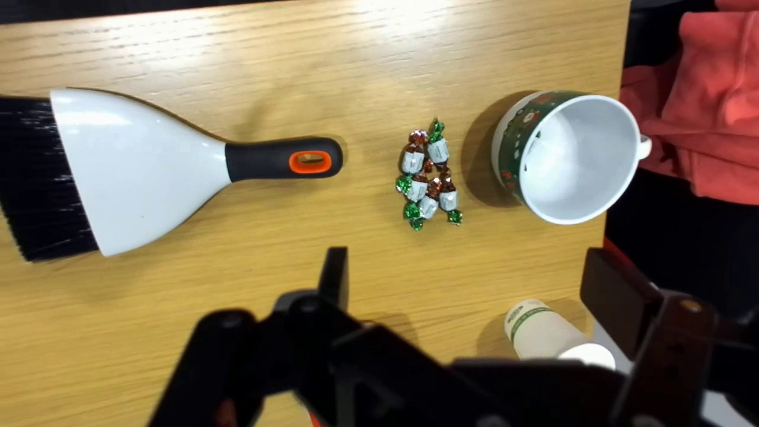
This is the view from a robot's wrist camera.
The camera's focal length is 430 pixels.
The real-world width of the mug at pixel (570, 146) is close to 5.2in.
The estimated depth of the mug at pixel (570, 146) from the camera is 18.4in.
